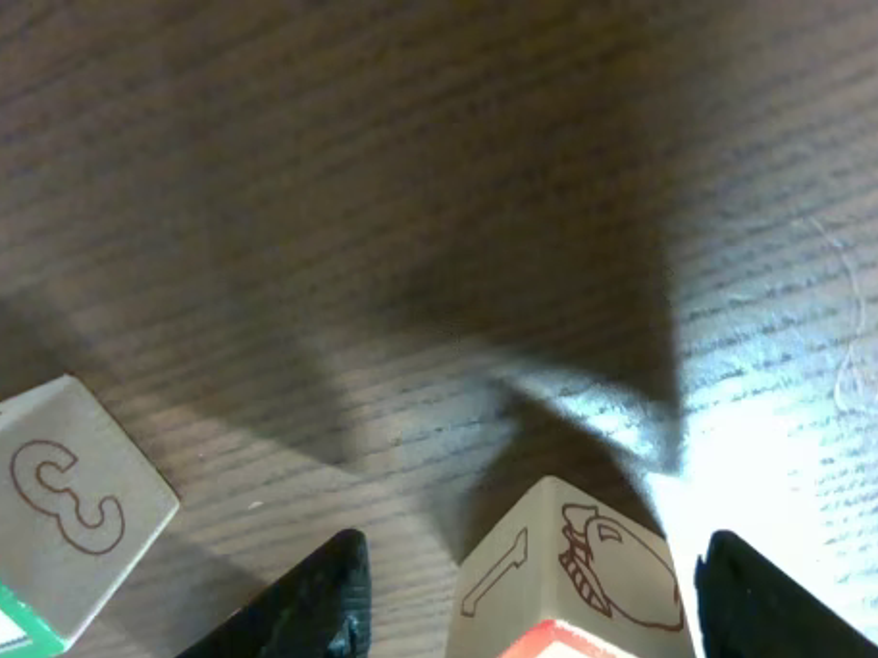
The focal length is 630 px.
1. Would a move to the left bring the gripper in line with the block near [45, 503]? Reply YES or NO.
YES
